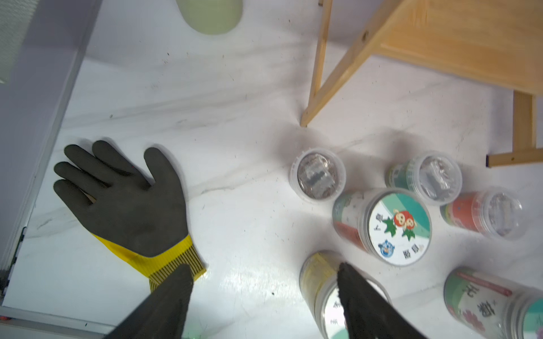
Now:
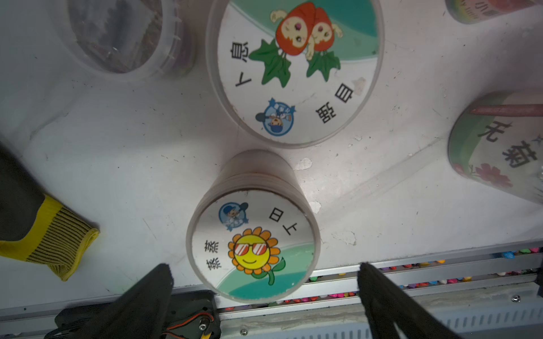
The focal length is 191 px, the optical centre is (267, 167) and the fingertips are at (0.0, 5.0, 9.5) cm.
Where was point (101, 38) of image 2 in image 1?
[307, 181]
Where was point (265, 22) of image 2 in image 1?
[391, 211]
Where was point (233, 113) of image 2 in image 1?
[369, 240]
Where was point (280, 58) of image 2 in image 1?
[393, 225]
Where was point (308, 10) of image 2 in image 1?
[406, 213]
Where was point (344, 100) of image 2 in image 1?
[415, 251]
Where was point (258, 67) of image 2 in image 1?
[384, 225]
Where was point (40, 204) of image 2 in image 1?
[183, 237]
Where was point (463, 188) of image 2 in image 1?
[453, 326]
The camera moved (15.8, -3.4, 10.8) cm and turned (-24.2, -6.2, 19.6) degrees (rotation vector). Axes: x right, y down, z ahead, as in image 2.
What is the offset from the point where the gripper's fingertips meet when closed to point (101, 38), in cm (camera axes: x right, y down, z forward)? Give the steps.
In image 1: (307, 181)
Lens distortion: small
Without the rotation = (307, 181) rotated by (24.2, 6.2, -19.6) degrees = (321, 78)
Shift in x = 321 − 101 = 220 px
Pixels from centre = 321 − 267 = 54 px
Depth = (focal length × move right − pixels from centre × move ahead) ÷ shift = (191 × 15.8 − 54 × 10.8) ÷ 220 = (3017.8 − 583.2) ÷ 220 = 2434.6 ÷ 220 = 11.1 cm
Right of the camera ≈ -9.7 cm
Down from the camera ≈ -7.0 cm
From the fingertips = (right, down, depth) − fingertips = (-9.7, -7.0, 11.1) − (0.0, 5.0, 9.5) = (-9.7, -12.0, 1.6) cm
Would closing now pinch that exact spot? no
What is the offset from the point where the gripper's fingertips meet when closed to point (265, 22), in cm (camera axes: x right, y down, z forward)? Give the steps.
In image 1: (391, 211)
Lens distortion: small
Without the rotation = (391, 211) rotated by (24.2, 6.2, -19.6) degrees = (423, 77)
Shift in x = 423 − 265 = 158 px
Pixels from centre = 423 − 267 = 156 px
Depth = (focal length × move right − pixels from centre × move ahead) ÷ shift = (191 × 15.8 − 156 × 10.8) ÷ 158 = (3017.8 − 1684.8) ÷ 158 = 1333 ÷ 158 = 8.4 cm
Right of the camera ≈ -0.1 cm
Down from the camera ≈ -5.9 cm
From the fingertips = (right, down, depth) − fingertips = (-0.1, -5.9, 8.4) − (0.0, 5.0, 9.5) = (-0.1, -10.9, -1.1) cm
Would closing now pinch that exact spot? no
